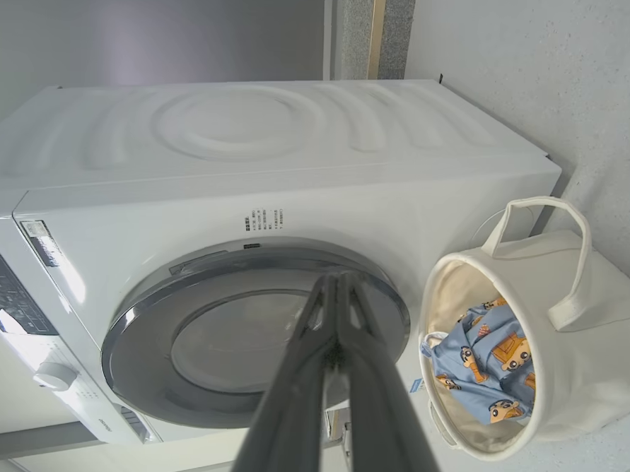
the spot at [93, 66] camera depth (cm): 97
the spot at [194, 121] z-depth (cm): 54
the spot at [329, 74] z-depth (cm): 114
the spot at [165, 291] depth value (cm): 43
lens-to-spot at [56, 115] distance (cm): 55
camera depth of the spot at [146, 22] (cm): 95
